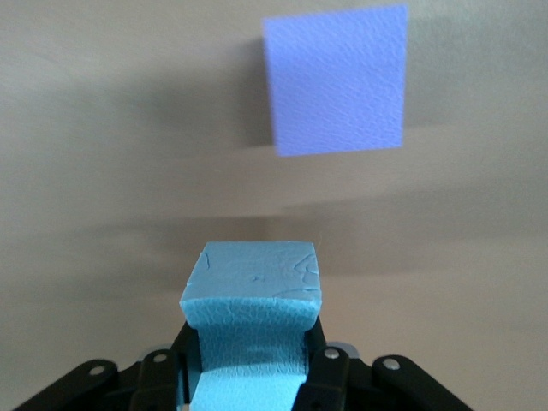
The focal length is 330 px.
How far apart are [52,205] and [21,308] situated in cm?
11.9

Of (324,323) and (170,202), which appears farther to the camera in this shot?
(324,323)

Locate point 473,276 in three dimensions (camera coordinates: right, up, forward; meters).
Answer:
(0.154, -0.055, 0.257)

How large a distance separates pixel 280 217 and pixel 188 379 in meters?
0.14

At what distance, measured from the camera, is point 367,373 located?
0.11 m

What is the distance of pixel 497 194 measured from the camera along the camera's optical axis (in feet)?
0.75

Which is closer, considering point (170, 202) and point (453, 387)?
point (170, 202)

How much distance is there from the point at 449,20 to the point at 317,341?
7.48 inches

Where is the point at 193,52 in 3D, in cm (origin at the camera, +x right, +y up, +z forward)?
(-5.1, 9.5, 20.2)

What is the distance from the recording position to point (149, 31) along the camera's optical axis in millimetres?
199

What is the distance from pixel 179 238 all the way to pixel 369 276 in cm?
15.2

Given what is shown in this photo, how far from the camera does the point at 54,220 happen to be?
10.12 inches

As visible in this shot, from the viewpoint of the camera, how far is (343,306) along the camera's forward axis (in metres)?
0.28

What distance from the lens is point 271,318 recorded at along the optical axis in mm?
134

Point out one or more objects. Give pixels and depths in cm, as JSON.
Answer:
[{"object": "blue block", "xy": [253, 322], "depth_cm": 13.5}, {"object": "purple block", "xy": [335, 80], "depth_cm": 15.1}]

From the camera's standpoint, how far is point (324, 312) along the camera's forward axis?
0.914 feet

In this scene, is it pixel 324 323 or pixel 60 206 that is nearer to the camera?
pixel 60 206

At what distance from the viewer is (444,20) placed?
0.619 feet
